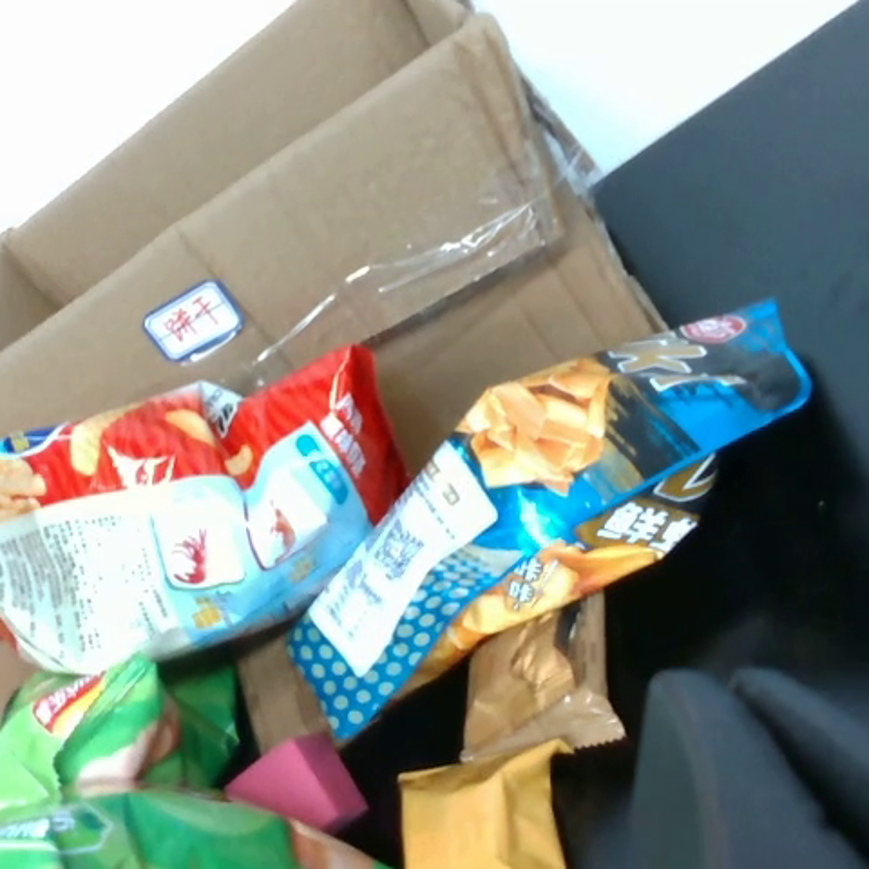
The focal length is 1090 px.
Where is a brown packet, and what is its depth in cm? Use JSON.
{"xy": [536, 688], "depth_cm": 38.3}
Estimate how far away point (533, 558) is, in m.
0.393
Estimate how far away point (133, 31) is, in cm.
57.7
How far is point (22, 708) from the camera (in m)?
0.436
